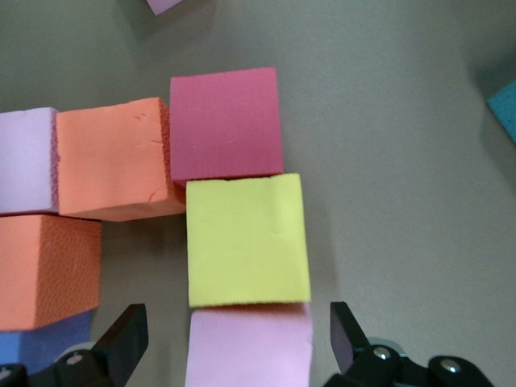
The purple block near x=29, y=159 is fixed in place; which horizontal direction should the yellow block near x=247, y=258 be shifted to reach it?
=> Left
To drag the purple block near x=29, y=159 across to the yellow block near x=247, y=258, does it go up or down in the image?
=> Down
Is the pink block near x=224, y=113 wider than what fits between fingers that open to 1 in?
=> Yes
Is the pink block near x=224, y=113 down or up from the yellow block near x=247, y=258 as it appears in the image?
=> Up
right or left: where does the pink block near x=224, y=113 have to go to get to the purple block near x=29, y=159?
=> Left
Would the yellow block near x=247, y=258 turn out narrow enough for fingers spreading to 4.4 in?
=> Yes
